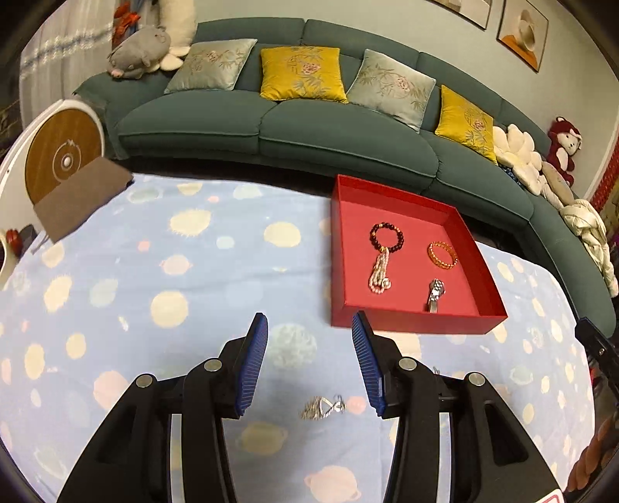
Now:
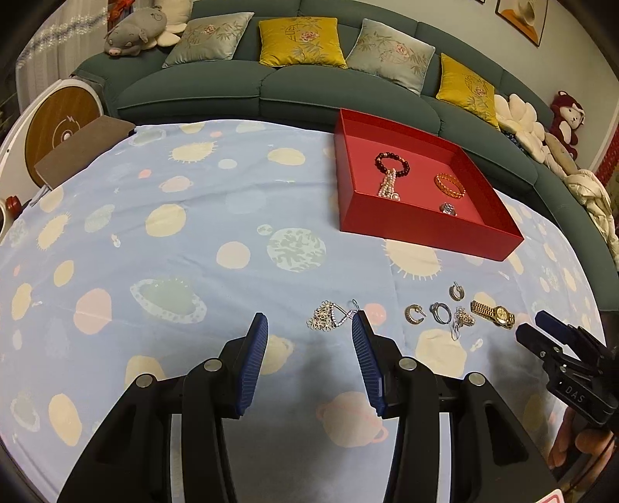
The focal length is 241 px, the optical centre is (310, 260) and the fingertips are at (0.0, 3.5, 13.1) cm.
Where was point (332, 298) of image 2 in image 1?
[320, 393]
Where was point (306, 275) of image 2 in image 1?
[298, 372]
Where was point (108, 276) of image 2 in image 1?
[119, 359]
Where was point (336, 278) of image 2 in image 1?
[325, 374]
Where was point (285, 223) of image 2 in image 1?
[281, 319]
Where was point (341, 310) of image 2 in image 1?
[328, 403]
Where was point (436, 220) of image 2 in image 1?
[420, 318]
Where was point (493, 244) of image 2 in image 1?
[477, 324]
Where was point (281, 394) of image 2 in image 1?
[278, 466]
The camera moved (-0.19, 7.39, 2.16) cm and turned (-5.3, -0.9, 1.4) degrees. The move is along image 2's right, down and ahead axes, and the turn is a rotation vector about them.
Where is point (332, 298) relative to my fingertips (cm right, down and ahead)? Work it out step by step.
Match in image 1: (320, 393)
Lens distortion: too large to triangulate
Depth: about 18.7 cm
Right of the camera = (x - centre x) * depth / focal length = (332 - 310) * 18.7 / 241 = 1.7 cm
Down from the camera = (y - centre y) * depth / focal length = (298 - 260) * 18.7 / 241 = 2.9 cm
Offset = (right, down, depth) - fingertips = (1.7, 2.9, 18.7) - (0.0, 3.5, 13.1) = (1.7, -0.6, 5.6) cm
Between the fingers? no
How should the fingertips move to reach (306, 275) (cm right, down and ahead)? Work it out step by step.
Match in image 1: (298, 372)
Lens distortion: too large to triangulate
Depth: about 19.5 cm
Right of the camera = (x - centre x) * depth / focal length = (306 - 310) * 19.5 / 241 = -0.3 cm
Down from the camera = (y - centre y) * depth / focal length = (275 - 260) * 19.5 / 241 = 1.2 cm
Offset = (right, down, depth) - fingertips = (-0.3, 1.2, 19.5) - (0.0, 3.5, 13.1) = (-0.3, -2.3, 6.4) cm
Between the fingers? no
